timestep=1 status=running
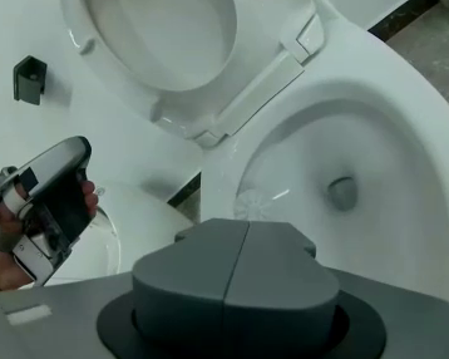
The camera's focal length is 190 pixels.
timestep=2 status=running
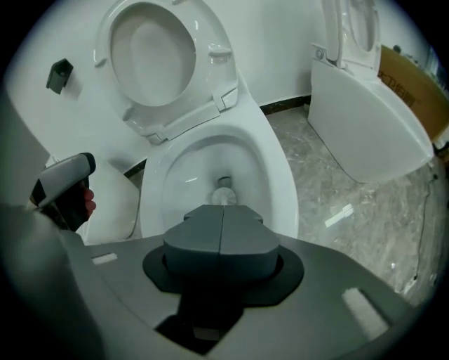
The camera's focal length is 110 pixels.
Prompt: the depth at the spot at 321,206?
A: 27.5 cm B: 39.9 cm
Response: B: 39.9 cm

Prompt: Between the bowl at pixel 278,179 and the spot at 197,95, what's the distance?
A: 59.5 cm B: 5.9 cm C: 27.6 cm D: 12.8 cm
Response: C: 27.6 cm

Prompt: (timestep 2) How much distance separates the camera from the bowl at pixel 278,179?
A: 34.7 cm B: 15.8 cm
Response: B: 15.8 cm

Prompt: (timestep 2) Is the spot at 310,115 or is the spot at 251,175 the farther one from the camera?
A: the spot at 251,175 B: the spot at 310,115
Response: B: the spot at 310,115

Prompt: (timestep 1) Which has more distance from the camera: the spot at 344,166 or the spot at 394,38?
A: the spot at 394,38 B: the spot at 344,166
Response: A: the spot at 394,38

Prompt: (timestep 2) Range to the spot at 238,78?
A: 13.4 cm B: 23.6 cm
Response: B: 23.6 cm

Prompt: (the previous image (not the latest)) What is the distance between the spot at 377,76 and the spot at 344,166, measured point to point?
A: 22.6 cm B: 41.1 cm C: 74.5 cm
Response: A: 22.6 cm

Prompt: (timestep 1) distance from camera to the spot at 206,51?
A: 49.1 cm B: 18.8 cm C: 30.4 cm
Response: C: 30.4 cm

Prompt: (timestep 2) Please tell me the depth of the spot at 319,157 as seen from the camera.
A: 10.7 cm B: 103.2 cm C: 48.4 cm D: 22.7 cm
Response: C: 48.4 cm

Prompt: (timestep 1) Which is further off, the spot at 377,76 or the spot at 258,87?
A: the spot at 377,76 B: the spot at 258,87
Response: B: the spot at 258,87

